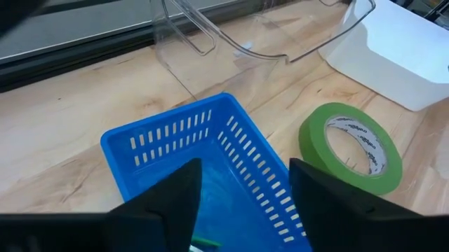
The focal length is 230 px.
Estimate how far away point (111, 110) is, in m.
0.23
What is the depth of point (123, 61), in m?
0.26
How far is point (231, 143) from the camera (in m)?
0.22
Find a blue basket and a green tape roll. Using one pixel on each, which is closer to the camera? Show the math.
Blue basket: pixel (248, 220), depth ≈ 20.2 cm
Green tape roll: pixel (335, 115), depth ≈ 28.1 cm
Compare the depths: 20.2 < 28.1
Answer: blue basket
